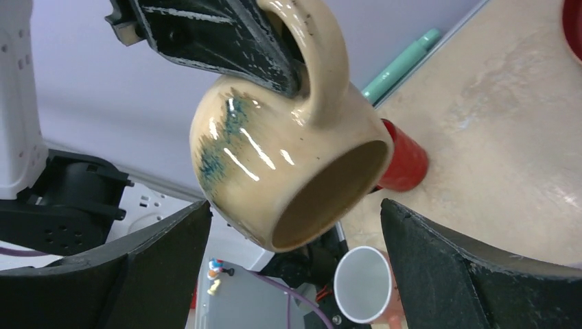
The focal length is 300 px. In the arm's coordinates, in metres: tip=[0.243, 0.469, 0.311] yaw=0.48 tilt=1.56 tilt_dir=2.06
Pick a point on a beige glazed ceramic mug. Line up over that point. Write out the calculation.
Beige glazed ceramic mug: pixel (292, 155)
Spot straight below the gripper: (292, 221)
Gap right in the picture ≈ 0.032 m
Gap up in the picture ≈ 0.003 m
Picture right, in the arm's axes = (cos(yaw), sin(yaw)) = (cos(0.48), sin(0.48)) = (0.887, 0.462)
Picture up, in the arm's axes = (-sin(yaw), cos(yaw)) = (-0.462, 0.887)
Move = gap right × picture right + gap up × picture up = 0.032 × (0.887, 0.462) + 0.003 × (-0.462, 0.887) = (0.027, 0.017) m
Goal = tip + move = (0.243, 0.469) + (0.027, 0.017) = (0.270, 0.486) m
Distance to move = √(0.027² + 0.017²) = 0.032 m
Lined up before the move (within 0.02 m)? 0.032 ≥ 0.02, so no
